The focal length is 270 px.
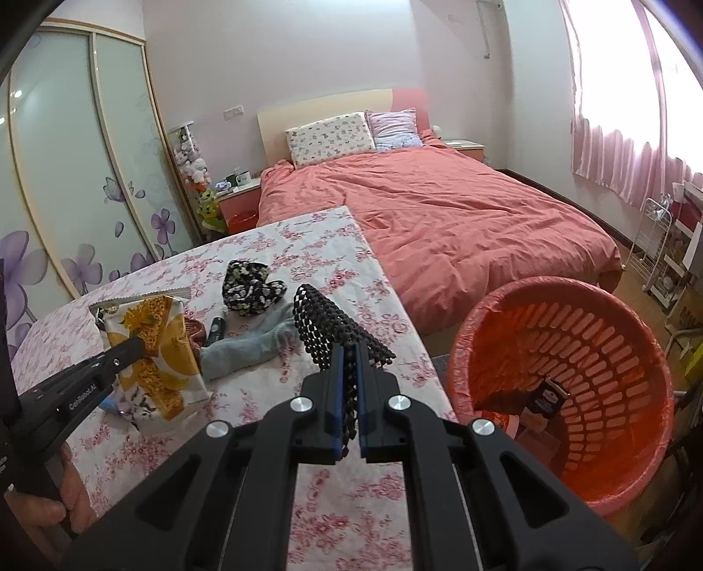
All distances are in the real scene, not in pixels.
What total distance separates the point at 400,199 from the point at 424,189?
172 mm

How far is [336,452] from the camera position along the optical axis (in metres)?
0.06

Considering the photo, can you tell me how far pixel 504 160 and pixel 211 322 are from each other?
3433 mm

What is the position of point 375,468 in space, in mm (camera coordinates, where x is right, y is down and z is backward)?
(17, 122, -152)

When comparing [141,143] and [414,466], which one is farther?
[141,143]

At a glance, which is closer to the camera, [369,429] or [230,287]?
[369,429]

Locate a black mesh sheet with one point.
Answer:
[334, 325]

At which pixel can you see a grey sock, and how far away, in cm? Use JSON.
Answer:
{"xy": [246, 347], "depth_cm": 23.5}

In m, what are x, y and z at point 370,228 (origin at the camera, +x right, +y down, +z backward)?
(0.072, -0.212, -0.963)

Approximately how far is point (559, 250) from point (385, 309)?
799mm

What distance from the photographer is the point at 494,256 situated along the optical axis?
27.53 inches

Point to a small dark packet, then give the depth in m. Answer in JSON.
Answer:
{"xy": [547, 395], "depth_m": 0.319}

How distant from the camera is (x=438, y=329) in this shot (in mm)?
673

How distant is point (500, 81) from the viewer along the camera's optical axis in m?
2.00

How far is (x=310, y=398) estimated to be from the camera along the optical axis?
83mm

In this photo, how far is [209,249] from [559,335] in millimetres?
609

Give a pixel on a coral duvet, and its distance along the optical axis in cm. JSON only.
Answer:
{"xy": [461, 211], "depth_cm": 99.8}

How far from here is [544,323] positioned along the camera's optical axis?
0.29 m

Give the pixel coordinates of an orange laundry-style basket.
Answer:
(615, 496)

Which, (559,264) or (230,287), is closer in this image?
(230,287)

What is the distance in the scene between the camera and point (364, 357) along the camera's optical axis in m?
0.11

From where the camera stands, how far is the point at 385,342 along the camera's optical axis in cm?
23.9
